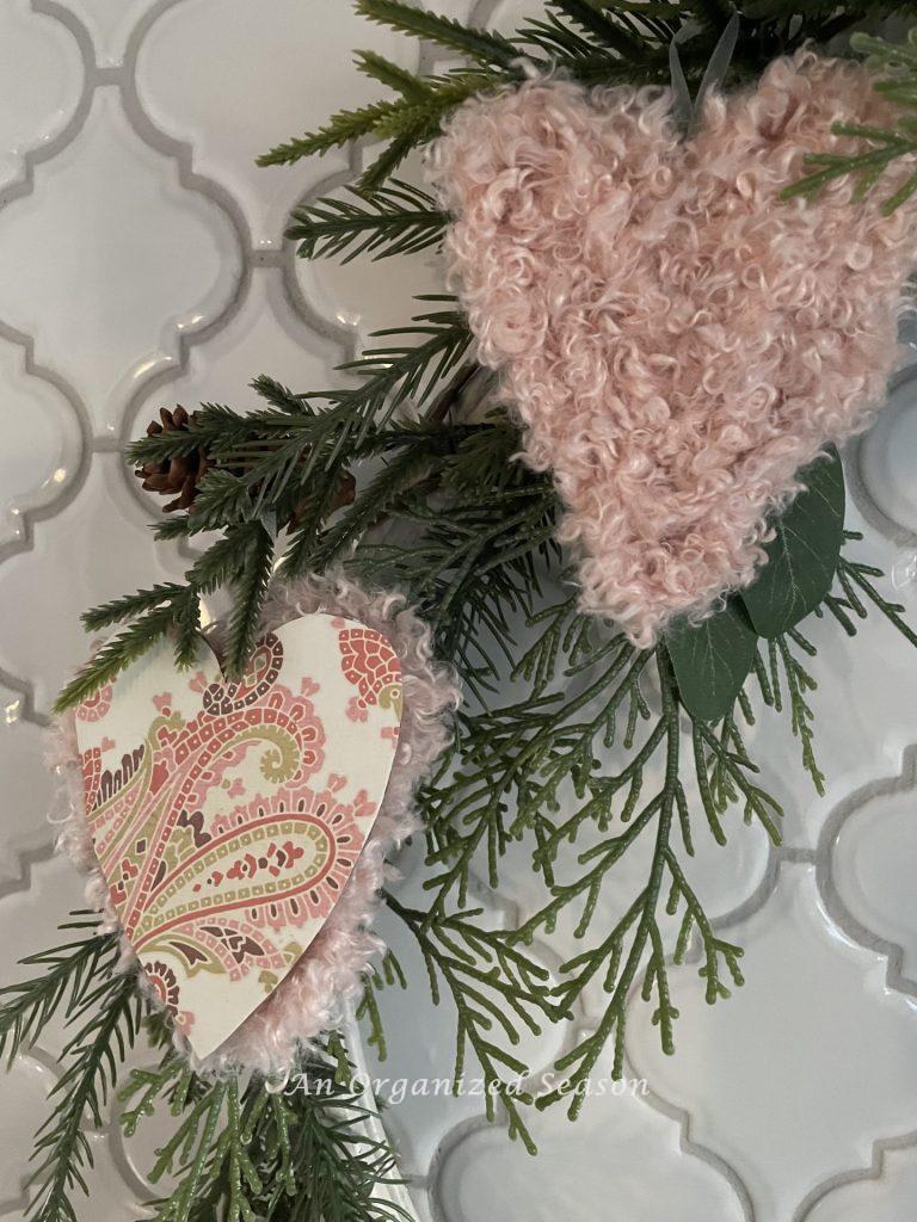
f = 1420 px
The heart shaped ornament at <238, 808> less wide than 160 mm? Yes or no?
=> yes
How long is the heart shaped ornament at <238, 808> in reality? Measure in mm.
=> 105
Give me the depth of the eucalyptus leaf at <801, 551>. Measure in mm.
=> 339
